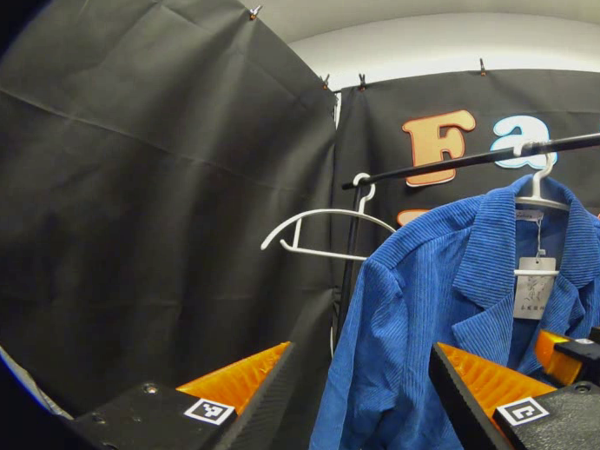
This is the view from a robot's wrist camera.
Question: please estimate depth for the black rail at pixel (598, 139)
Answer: Approximately 6.3 in.

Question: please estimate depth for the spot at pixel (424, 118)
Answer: Approximately 36.5 in.

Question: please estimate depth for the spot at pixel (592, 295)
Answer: Approximately 6.9 in.

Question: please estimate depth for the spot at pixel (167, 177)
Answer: Approximately 23.8 in.

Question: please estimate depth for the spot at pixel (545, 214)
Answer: Approximately 9.5 in.

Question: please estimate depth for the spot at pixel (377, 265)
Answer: Approximately 10.9 in.

